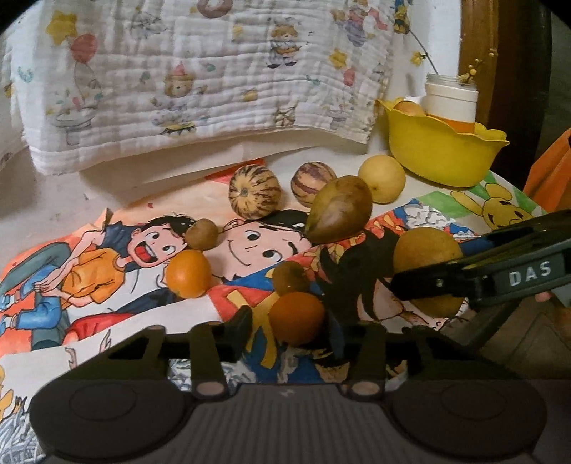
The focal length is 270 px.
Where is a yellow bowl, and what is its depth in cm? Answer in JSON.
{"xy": [446, 157], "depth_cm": 28.7}
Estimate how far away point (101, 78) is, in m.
0.14
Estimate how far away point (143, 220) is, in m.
0.25
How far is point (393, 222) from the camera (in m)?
0.26
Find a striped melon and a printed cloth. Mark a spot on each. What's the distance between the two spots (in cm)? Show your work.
Striped melon: pixel (254, 192), depth ≈ 23.4 cm
Printed cloth: pixel (107, 81), depth ≈ 14.3 cm
Offset across the image ≈ 14.2 cm
Depth offset = 23.4 − 14.3 = 9.1 cm
Total distance = √(offset across the image² + depth offset²) = √(14.2² + 9.1²) = 16.9 cm
